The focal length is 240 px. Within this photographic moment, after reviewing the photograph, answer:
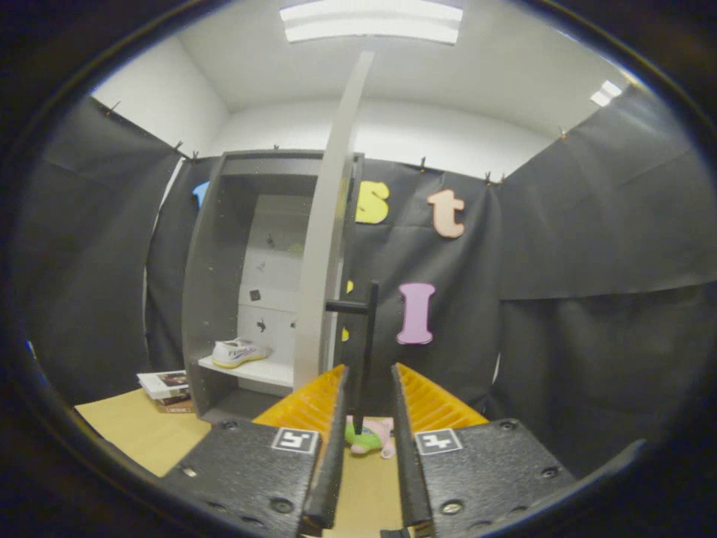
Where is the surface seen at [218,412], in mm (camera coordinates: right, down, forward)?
(-427, 489, 494)

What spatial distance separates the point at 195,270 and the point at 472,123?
192.5 cm

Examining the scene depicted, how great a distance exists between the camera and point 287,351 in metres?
0.707

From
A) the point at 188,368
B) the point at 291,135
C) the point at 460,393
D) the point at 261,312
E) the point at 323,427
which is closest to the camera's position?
the point at 323,427

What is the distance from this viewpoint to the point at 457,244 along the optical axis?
102.8cm

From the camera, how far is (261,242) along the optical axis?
76.8 centimetres

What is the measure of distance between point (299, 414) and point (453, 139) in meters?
1.682

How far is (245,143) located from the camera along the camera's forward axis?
1.298 m

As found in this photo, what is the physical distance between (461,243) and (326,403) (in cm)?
106.4

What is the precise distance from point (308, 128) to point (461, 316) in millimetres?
1550

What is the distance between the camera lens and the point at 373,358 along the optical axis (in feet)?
3.163

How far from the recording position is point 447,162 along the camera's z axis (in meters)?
1.189

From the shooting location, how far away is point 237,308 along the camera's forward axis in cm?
73.1

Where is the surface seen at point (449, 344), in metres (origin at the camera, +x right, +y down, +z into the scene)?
(0.402, 0.384, 0.971)

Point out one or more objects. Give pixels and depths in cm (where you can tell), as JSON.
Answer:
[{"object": "door handle", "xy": [367, 336]}, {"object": "green-pink toy", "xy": [368, 437]}, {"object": "grey shoe cabinet", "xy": [211, 299], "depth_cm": 59.0}, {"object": "tan floor", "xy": [137, 430]}]

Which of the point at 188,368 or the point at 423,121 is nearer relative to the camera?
the point at 188,368

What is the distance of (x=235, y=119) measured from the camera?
1.382 meters

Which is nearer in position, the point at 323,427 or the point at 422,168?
the point at 323,427
